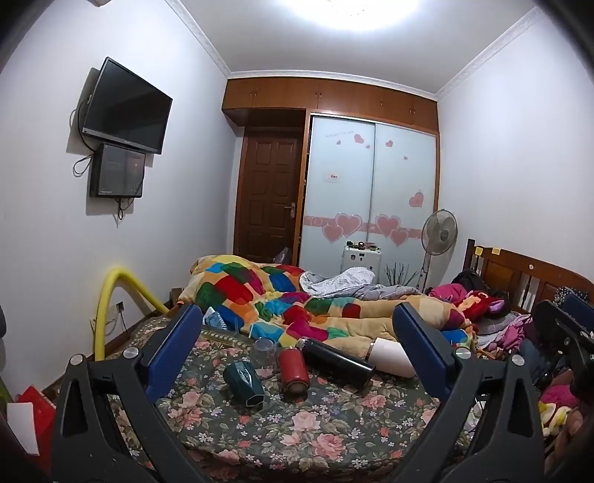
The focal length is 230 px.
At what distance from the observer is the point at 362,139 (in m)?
2.14

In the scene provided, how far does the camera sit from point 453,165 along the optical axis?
178.3cm

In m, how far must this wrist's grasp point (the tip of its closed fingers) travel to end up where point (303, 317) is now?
0.76

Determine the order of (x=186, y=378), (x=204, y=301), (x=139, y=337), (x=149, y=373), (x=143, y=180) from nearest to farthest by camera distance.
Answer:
(x=149, y=373) < (x=186, y=378) < (x=139, y=337) < (x=204, y=301) < (x=143, y=180)

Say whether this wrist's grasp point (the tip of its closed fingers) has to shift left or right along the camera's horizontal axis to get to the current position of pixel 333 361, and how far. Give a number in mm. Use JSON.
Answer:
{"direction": "right", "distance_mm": 80}

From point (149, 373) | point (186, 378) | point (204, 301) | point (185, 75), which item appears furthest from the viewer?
point (185, 75)

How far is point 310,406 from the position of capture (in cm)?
36.8

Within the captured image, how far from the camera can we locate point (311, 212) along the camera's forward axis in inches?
90.14

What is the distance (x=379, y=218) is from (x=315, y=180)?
2.471 ft

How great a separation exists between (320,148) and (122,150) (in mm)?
1812

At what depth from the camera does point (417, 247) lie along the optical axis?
2.21 meters

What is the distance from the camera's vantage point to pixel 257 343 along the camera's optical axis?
46.8cm

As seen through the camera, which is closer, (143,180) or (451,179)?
(143,180)

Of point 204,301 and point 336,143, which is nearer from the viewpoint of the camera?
point 204,301

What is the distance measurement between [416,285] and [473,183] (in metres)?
1.17

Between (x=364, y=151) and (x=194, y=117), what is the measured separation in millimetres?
1683

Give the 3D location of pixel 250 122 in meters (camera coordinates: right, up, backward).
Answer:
(-0.605, 1.494, -2.594)

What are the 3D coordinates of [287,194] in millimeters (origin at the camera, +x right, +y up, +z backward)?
(-132, 562, -2842)

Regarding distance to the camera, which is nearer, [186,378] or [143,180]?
[186,378]

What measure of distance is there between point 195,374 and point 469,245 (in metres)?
1.88

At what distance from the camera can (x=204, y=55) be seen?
147.9 centimetres

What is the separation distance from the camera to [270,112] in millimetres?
2264

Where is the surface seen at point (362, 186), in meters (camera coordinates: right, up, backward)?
(0.659, 0.537, -2.203)

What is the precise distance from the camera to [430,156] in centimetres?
207.5

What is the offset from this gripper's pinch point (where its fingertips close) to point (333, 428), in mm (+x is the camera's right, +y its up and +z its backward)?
(67, -314, -181)

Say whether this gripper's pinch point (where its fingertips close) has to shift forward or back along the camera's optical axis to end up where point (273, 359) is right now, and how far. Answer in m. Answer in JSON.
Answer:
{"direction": "forward", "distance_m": 0.327}

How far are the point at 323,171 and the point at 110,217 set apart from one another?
1903mm
